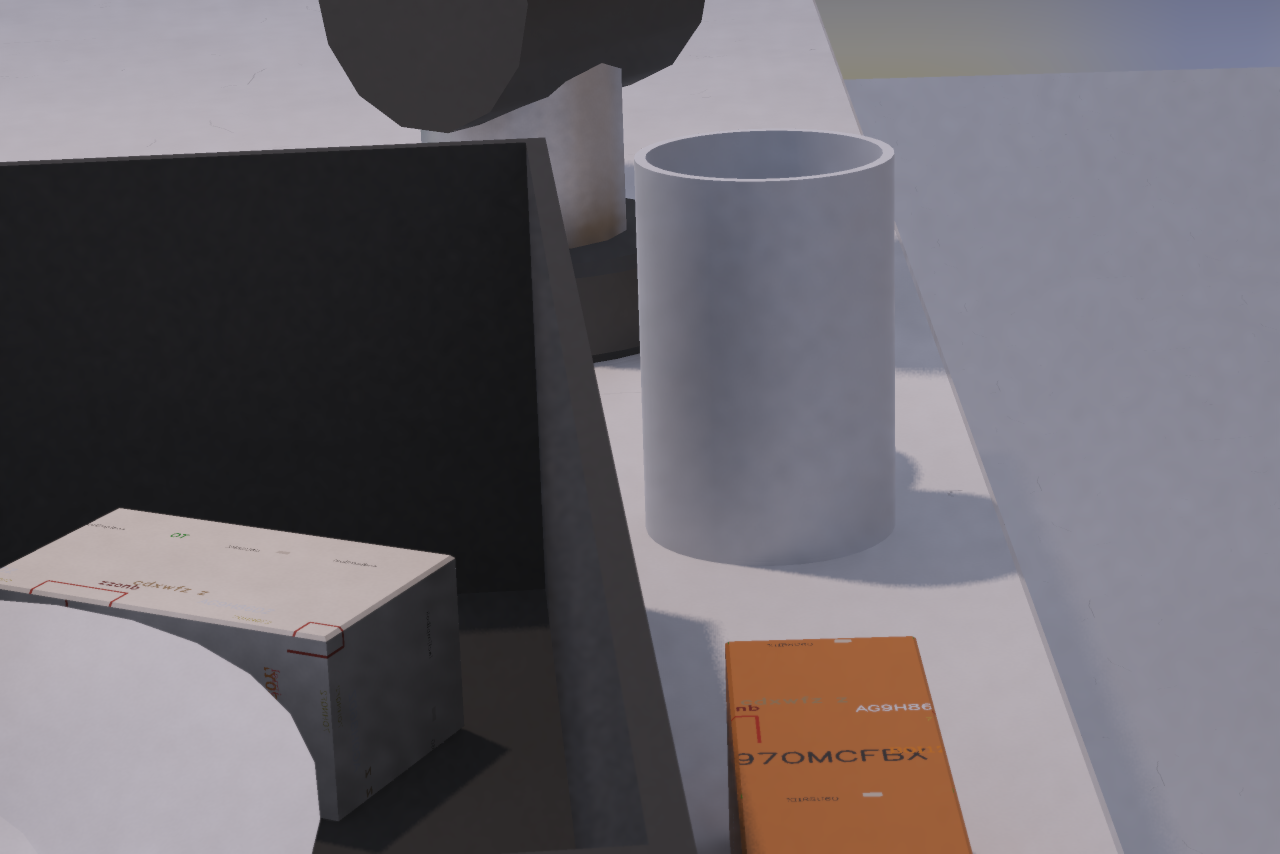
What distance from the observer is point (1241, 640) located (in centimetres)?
229.8

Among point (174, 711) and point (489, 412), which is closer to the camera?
point (174, 711)

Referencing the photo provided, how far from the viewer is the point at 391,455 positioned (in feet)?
2.25

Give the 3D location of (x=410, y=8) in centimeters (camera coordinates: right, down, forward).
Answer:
(-7.5, -13.8, 88.9)

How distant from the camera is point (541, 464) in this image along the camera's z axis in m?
0.67

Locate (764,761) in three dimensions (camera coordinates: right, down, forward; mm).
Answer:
(23, 61, 493)

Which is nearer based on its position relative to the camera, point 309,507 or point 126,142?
point 309,507

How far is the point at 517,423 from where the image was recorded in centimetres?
68.4

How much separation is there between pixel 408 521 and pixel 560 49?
0.801 feet

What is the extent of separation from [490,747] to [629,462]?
0.701 ft

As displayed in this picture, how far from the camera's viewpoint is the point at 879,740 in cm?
50.0

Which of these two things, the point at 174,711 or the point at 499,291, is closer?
the point at 174,711

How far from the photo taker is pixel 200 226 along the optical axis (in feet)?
2.18

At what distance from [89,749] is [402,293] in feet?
0.58

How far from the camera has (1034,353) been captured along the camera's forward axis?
10.370ft

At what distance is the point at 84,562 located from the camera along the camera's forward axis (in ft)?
1.98

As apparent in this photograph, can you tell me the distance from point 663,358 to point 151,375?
0.443 feet

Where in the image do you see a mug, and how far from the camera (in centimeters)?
(767, 343), 70.0 centimeters
